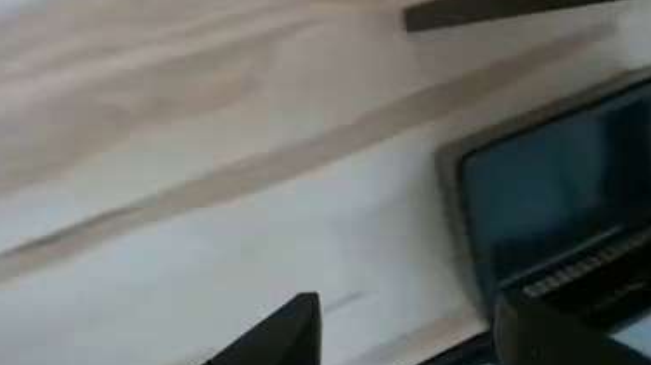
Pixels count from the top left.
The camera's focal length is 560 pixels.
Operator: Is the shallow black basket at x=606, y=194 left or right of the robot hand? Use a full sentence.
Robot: Measured against the claw, the shallow black basket lies right.
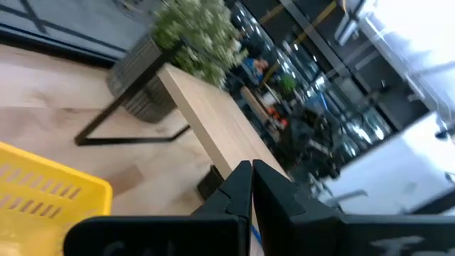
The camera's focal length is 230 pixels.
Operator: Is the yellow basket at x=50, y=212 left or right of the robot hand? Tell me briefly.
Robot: Measured against the claw, the yellow basket lies left.
